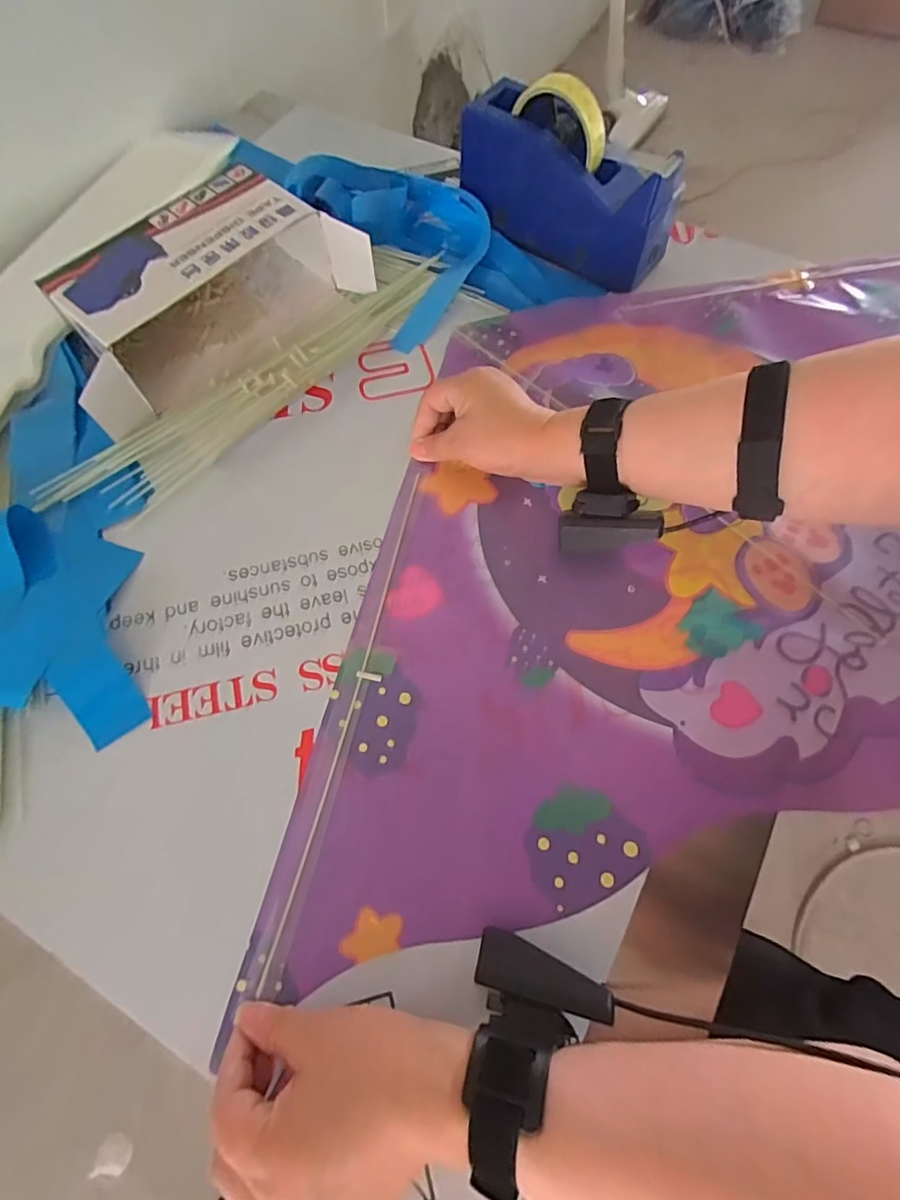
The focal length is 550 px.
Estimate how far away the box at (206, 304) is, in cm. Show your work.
Edges: (81, 405), (365, 235)
Physical size ≈ 28.8 cm
Size in the image = √((365 - 81)² + (405 - 235)²) = 331 px
Depth = focal length · physical size / size in the image = 550 · 28.8 / 331 = 47.9 cm
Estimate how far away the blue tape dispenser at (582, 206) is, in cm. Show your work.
Edges: (460, 139), (670, 233)
Physical size ≈ 20.7 cm
Size in the image = √((670 - 460)² + (233 - 139)²) = 230 px
Depth = focal length · physical size / size in the image = 550 · 20.7 / 230 = 49.5 cm
